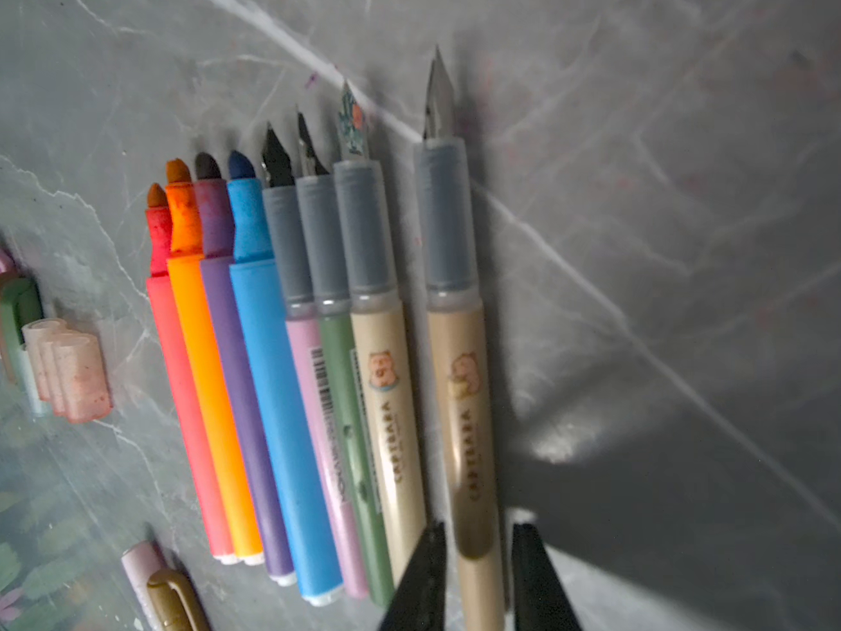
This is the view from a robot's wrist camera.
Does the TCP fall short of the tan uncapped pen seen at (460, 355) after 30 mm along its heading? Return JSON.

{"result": false}

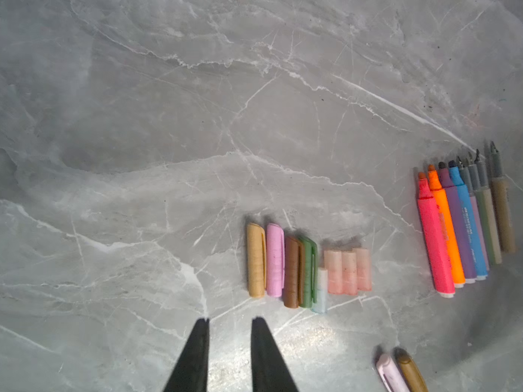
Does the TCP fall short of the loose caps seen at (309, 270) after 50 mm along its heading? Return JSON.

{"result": true}

